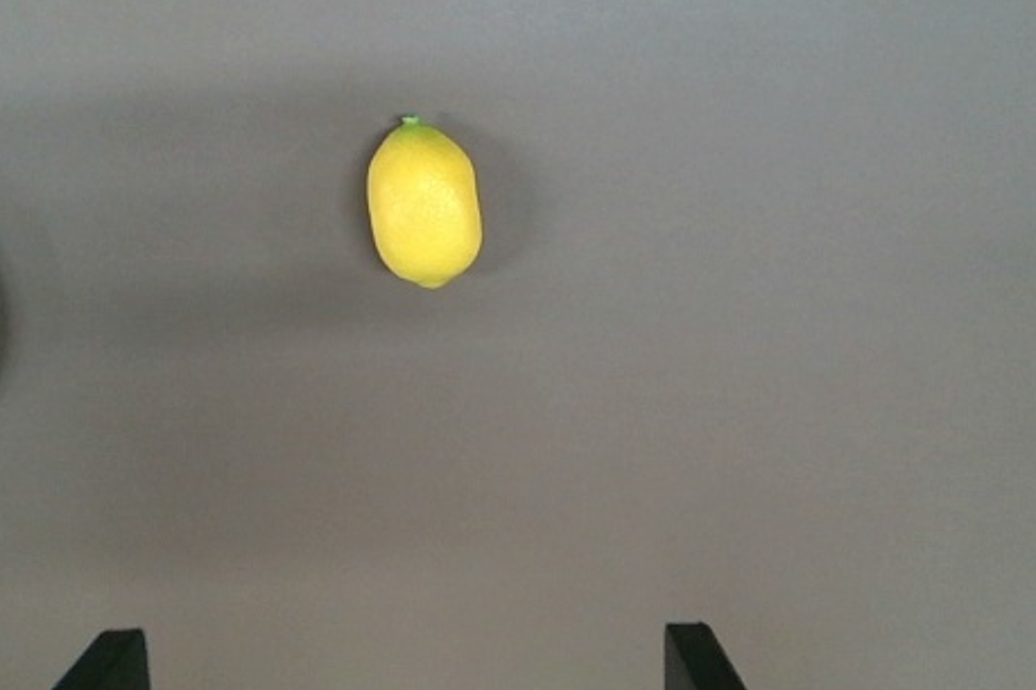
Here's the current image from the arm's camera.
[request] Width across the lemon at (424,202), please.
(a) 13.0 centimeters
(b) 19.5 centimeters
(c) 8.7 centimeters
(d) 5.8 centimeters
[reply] (d)
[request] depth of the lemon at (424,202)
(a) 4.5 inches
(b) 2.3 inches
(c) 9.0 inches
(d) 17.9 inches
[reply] (d)
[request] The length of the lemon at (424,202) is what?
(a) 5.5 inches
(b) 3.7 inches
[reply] (b)
